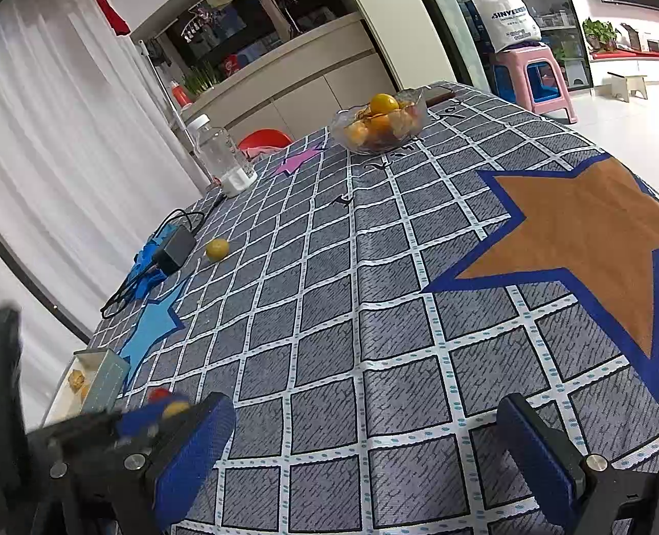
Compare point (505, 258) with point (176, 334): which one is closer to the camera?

point (505, 258)

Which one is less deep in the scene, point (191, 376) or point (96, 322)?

point (191, 376)

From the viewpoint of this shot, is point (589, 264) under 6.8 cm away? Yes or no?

no

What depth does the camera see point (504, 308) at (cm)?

13.2

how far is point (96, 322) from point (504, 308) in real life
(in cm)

102.5

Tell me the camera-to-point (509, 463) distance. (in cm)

8.3

